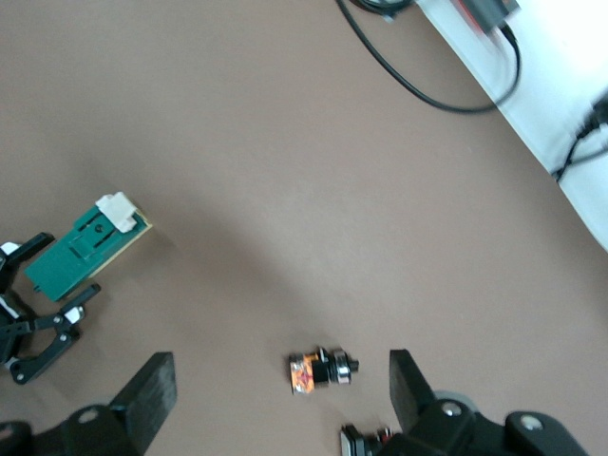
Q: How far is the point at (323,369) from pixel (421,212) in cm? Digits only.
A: 21.2
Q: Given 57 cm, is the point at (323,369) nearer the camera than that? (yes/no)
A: Yes.
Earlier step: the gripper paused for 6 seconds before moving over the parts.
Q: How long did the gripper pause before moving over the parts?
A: 6 seconds
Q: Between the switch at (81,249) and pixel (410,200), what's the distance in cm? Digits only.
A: 36.1
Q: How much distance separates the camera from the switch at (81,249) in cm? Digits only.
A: 36.6
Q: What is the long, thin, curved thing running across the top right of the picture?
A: A black cable
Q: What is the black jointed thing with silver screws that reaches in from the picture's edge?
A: A robot gripper
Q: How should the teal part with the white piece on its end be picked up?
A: Grip it gently by the sides of its teal body, keeping clear of the white piece.
